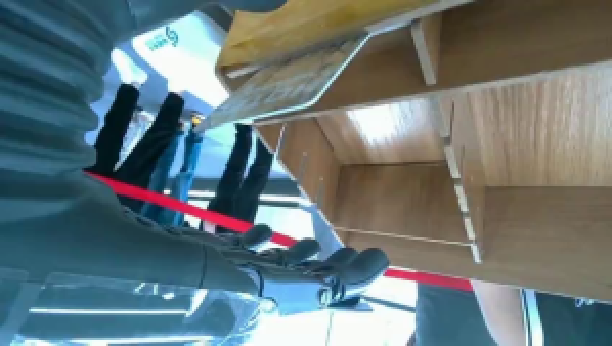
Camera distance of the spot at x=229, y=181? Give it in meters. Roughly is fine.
2.00
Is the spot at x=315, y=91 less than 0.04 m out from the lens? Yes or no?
no
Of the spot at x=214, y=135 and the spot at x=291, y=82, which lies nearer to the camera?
spot at x=291, y=82
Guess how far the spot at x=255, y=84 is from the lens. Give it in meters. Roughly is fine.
0.12
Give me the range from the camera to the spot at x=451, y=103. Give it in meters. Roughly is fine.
0.13
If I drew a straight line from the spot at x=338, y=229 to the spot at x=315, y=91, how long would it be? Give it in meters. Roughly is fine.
0.16
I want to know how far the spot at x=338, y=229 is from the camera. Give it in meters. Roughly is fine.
0.23
